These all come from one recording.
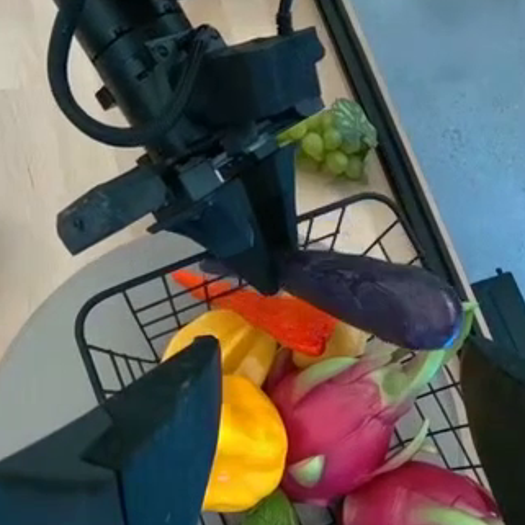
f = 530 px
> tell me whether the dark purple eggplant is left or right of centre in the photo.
right
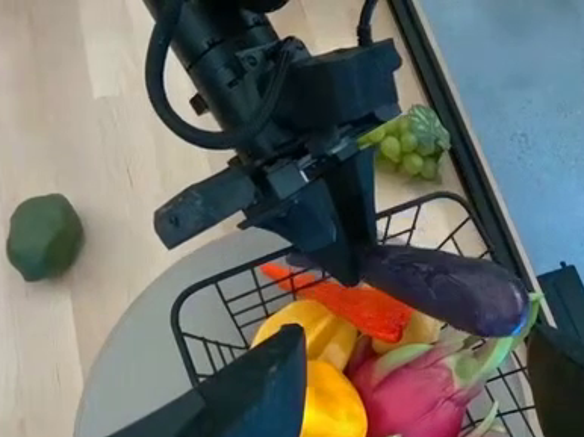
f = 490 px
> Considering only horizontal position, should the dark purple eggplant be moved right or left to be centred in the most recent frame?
left
